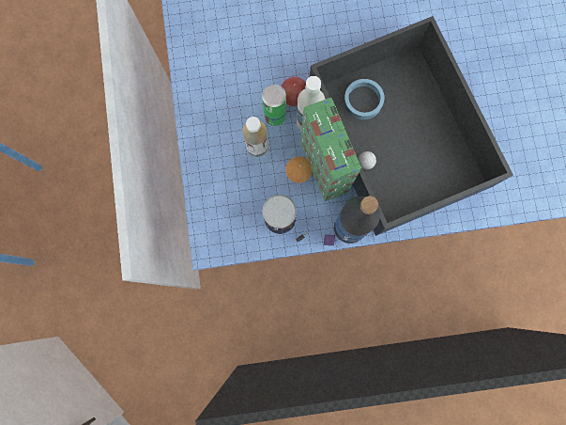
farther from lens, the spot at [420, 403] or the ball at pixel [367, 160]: the spot at [420, 403]
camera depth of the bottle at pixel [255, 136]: 1.14 m
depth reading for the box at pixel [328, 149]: 1.02 m
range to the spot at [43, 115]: 2.14 m
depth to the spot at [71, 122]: 2.13 m
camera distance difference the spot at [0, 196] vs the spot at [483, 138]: 0.91 m
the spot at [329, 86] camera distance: 1.29 m
